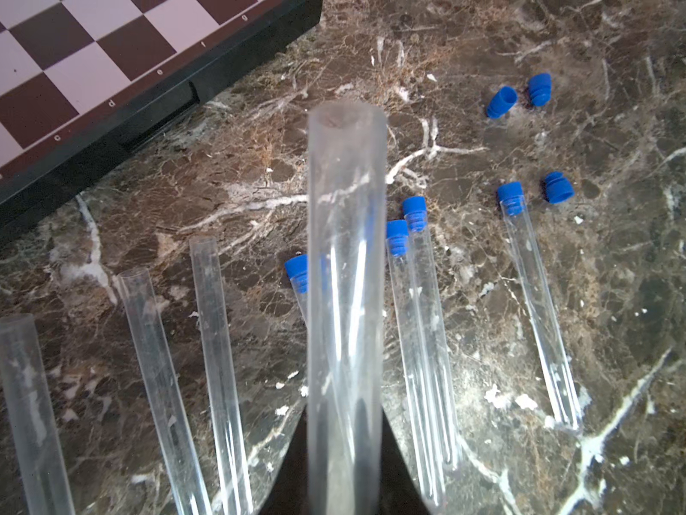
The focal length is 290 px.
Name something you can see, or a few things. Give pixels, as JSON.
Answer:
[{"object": "clear test tube", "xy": [346, 276]}]

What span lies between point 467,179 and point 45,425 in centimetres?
29.5

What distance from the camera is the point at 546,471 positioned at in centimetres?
19.2

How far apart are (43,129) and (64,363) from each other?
11.8cm

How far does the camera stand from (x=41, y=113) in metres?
0.148

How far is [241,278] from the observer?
0.180 m

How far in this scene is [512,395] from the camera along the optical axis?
0.648 ft

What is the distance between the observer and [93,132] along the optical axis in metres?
0.152

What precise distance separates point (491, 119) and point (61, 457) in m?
0.345

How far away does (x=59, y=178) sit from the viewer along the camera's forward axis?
6.05 inches

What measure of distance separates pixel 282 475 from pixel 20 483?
0.182 metres

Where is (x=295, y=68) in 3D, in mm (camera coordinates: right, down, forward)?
(-36, -134, 213)

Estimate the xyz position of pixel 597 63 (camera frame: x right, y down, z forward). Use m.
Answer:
(0.236, -0.169, 0.269)

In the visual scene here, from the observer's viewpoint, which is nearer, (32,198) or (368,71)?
(32,198)

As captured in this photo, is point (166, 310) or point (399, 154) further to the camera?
point (399, 154)

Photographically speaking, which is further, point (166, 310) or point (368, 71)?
point (368, 71)

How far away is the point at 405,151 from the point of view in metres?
0.217

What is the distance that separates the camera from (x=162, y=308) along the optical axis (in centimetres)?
16.9
